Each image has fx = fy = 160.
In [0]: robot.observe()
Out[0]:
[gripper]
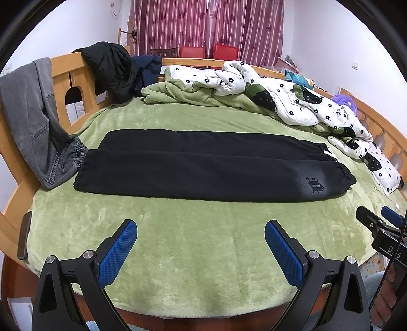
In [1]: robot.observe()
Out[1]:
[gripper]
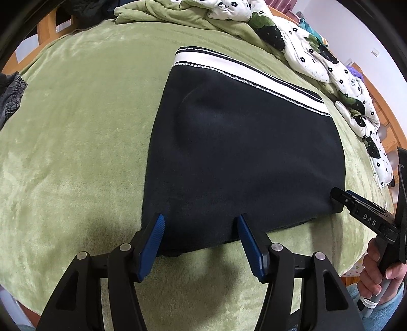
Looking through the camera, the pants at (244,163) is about 0.151 m away.
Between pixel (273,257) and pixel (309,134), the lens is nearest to pixel (273,257).
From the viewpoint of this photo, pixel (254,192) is 0.141 m away.
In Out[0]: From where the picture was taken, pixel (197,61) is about 0.873 m away.
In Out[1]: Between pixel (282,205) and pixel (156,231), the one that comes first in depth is pixel (156,231).
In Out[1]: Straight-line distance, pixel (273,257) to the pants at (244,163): 0.100 m.
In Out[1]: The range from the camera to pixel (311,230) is 0.179 m.
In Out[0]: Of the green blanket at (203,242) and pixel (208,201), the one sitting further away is pixel (208,201).
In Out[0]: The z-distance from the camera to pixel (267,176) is 0.384 m.
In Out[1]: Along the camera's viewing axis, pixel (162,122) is 0.159 m out.
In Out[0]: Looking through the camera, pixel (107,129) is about 0.557 m away.
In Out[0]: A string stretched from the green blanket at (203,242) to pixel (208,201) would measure 0.098 m.
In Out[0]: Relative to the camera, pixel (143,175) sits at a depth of 0.364 m.
